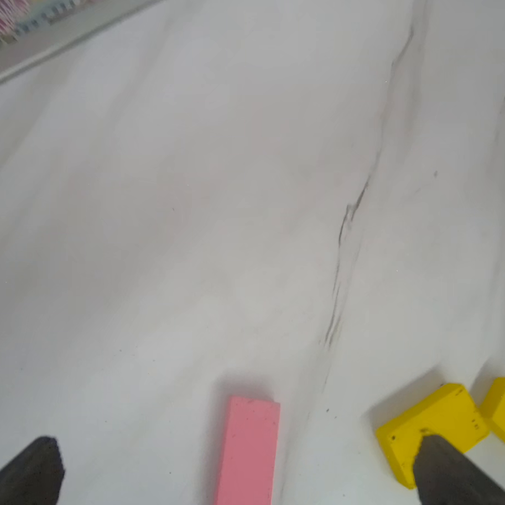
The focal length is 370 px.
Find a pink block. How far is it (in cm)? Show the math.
Location: (246, 466)
Opposite edges: (220, 463), (274, 469)
Size in the image = √((274 - 220)² + (469 - 463)²) = 54 px
Real size ≈ 2.9 cm
Distance = focal length × real size / size in the image = 370 × 2.9 / 54 = 19.9 cm
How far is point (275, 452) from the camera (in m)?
0.201
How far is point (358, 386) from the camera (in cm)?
23.1
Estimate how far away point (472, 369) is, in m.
0.244
